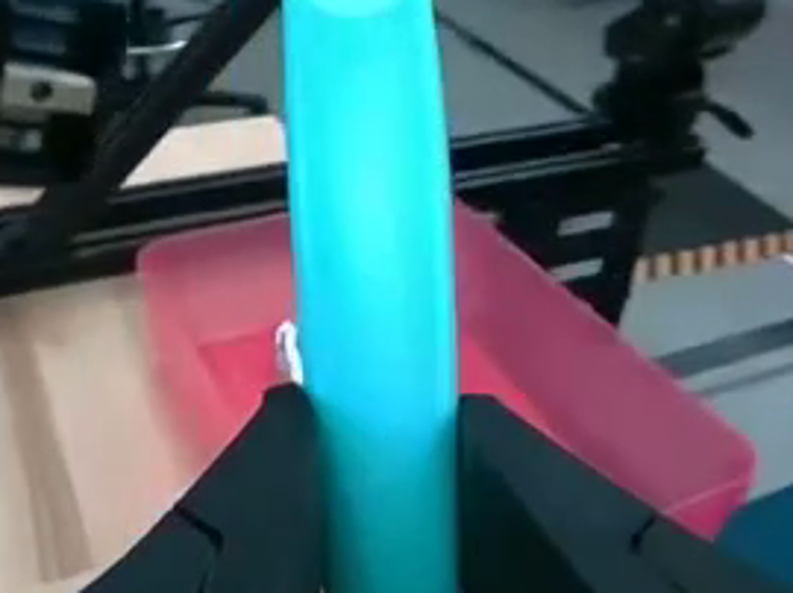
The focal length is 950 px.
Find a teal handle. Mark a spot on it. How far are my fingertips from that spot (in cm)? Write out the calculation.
Where the fingertips would meet: pixel (388, 440), depth ≈ 11.0 cm
Teal handle: pixel (365, 115), depth ≈ 10.5 cm
Forward = object depth − fingertip depth = 10.5 − 11.0 = -0.5 cm
Right of the fingertips ≈ -0.3 cm
Down from the fingertips ≈ -3.6 cm
Distance = √(forward² + right² + down²) = √((-0.5)² + (-0.3)² + (-3.6)²) = 3.6 cm
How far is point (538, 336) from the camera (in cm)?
48.4
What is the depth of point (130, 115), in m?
0.555
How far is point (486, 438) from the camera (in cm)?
9.2
